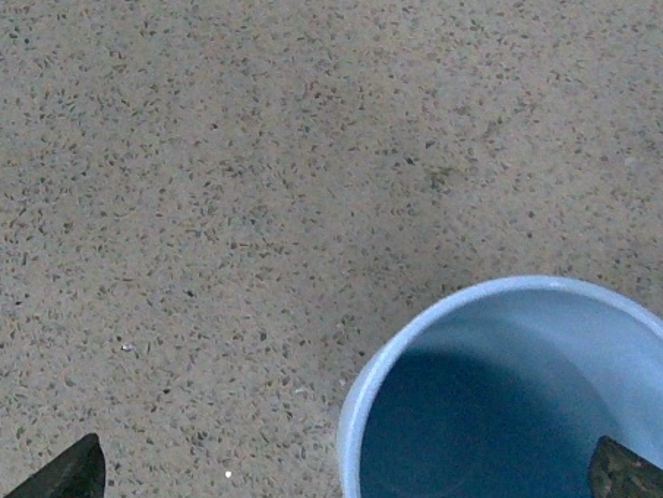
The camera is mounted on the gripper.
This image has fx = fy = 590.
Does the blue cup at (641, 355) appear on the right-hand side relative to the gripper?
Yes

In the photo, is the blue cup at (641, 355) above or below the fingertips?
Above

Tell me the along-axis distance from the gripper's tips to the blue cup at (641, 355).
27 mm

